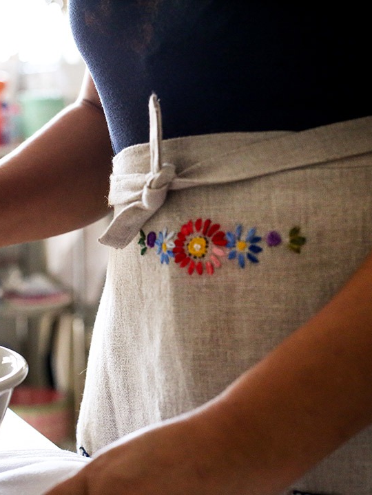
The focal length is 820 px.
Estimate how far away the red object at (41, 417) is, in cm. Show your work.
Edges: (11, 398), (73, 445)
True size ≈ 23.9 cm
Apparent size = √((73 - 11)² + (445 - 398)²) = 78 px
Distance = focal length × true size / apparent size = 820 × 23.9 / 78 = 251.3 cm
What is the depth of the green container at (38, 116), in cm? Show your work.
Edges: (18, 103), (67, 103)
True size ≈ 14.2 cm
Apparent size = 67 - 18 = 49 px
Distance = focal length × true size / apparent size = 820 × 14.2 / 49 = 237.6 cm
